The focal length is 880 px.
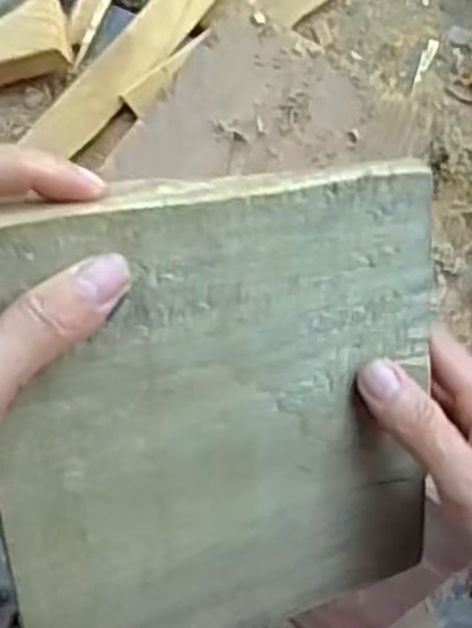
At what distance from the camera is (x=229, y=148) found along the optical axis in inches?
20.67

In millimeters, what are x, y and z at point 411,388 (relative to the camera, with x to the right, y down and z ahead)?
(68, 29, 334)

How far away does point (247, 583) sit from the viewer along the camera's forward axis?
36.1cm

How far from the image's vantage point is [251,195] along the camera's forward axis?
29.1 centimetres

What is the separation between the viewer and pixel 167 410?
0.310 m

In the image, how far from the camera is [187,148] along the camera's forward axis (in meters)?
0.526

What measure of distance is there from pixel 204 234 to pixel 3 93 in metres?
0.469

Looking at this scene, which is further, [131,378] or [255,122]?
[255,122]

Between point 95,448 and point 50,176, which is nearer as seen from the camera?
point 50,176

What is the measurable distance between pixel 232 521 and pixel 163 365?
79 mm

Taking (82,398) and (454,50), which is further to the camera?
(454,50)

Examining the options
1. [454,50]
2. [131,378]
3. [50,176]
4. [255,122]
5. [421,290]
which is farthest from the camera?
[454,50]

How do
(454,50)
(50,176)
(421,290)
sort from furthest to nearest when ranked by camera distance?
(454,50) → (421,290) → (50,176)

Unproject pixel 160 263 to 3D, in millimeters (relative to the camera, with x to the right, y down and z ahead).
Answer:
(-23, -16, 287)

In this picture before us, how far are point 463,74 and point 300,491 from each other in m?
0.439

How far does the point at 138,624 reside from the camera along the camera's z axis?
345 millimetres

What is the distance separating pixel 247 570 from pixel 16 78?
1.515 feet

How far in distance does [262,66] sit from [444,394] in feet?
0.834

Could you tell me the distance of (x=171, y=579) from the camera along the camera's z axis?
1.121 feet

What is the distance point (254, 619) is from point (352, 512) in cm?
6.1

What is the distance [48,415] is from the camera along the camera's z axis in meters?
0.291

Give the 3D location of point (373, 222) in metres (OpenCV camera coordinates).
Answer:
(0.050, -0.033, 0.314)

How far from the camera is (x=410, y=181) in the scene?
0.312 metres
